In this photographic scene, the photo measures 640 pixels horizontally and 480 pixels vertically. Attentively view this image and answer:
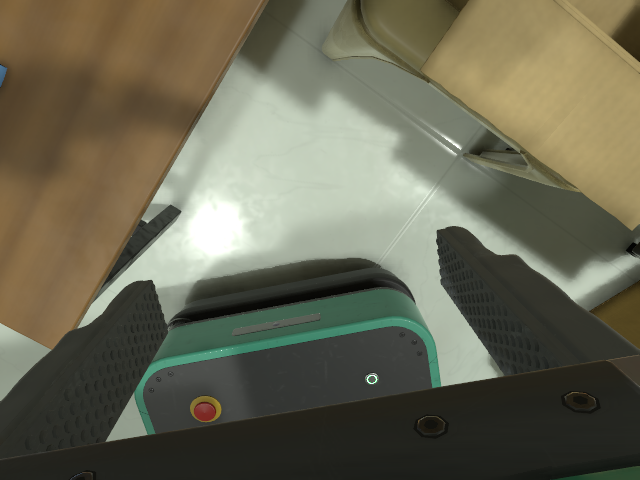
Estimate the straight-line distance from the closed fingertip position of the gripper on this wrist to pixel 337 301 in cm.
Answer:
58.5

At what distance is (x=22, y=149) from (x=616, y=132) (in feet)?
1.53

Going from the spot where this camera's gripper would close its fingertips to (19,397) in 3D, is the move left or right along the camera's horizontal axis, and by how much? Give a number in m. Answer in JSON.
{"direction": "left", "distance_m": 0.064}

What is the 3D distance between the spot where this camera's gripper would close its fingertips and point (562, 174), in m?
0.24

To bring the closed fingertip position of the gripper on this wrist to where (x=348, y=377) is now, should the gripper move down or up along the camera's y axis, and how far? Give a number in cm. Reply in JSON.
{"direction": "down", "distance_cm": 19.1}

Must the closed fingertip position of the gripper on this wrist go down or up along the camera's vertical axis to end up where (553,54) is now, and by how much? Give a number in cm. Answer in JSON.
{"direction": "up", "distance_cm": 13.7}

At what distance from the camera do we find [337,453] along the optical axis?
0.06 meters

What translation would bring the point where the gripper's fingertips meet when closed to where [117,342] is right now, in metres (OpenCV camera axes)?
(-0.054, 0.015, -0.040)

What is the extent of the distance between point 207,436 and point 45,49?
416 millimetres

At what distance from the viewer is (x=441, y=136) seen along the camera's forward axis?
85.5 cm

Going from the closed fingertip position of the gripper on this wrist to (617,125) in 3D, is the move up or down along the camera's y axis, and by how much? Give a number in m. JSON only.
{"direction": "up", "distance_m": 0.095}

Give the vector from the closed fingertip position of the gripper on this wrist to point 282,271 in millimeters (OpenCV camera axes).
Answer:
(-66, 46, 741)

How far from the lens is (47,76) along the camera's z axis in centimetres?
38.8

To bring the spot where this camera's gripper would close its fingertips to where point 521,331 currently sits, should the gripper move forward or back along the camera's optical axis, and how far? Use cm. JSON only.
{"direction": "back", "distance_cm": 7.6}

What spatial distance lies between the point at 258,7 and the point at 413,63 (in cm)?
15.1

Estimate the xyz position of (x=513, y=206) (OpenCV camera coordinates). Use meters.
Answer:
(0.371, -0.064, 0.898)

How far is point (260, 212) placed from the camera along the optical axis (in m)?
0.89

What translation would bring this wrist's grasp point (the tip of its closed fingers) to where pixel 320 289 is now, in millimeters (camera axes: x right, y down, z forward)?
(9, 70, 638)

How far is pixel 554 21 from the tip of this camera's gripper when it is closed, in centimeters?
24.6

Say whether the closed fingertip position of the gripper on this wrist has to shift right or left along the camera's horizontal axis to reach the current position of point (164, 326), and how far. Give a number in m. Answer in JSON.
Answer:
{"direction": "left", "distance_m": 0.053}
